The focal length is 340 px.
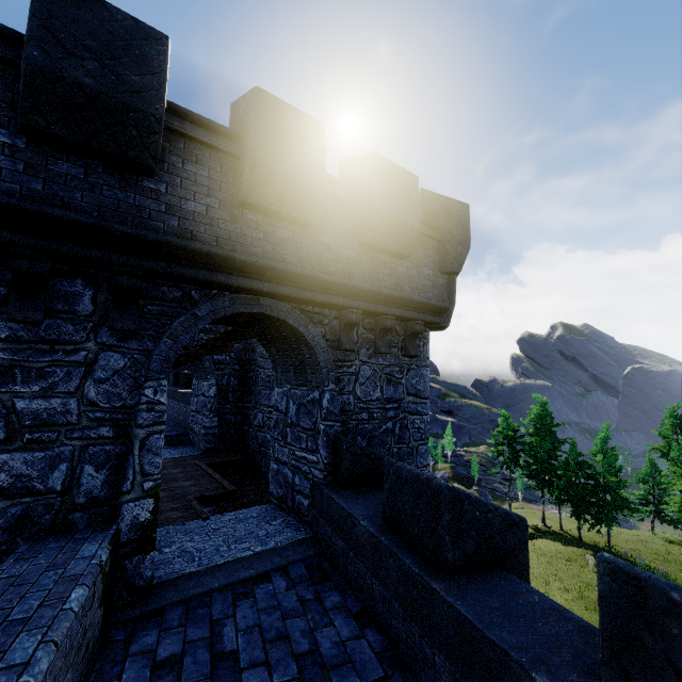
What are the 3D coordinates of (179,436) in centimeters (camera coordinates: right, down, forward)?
(-678, 401, 1432)

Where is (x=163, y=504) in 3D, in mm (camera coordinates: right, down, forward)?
(-4067, 3749, 7816)

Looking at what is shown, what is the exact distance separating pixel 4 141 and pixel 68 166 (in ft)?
1.92

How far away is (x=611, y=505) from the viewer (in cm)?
2922

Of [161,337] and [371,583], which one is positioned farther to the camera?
[161,337]

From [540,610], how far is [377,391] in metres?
4.95

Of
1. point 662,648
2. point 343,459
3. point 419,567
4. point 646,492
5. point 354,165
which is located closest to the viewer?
point 662,648

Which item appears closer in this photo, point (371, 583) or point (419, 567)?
point (419, 567)

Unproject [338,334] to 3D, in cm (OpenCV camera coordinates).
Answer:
(-6, -15, 718)

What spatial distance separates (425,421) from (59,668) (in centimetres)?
742

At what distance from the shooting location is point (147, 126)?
439 centimetres

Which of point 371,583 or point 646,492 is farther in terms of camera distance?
point 646,492

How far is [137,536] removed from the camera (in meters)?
4.63

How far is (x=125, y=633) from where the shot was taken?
4039 millimetres

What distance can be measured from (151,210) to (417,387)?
6629 mm

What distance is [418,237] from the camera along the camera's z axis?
822 centimetres

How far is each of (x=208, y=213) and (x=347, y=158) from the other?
3.78 metres

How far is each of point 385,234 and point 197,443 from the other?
11.0 meters

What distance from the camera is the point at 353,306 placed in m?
6.94

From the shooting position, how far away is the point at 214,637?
158 inches

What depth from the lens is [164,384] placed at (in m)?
5.06

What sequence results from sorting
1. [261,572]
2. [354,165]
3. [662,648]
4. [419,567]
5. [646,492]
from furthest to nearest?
[646,492] > [354,165] > [261,572] > [419,567] > [662,648]

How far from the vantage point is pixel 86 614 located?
327 cm
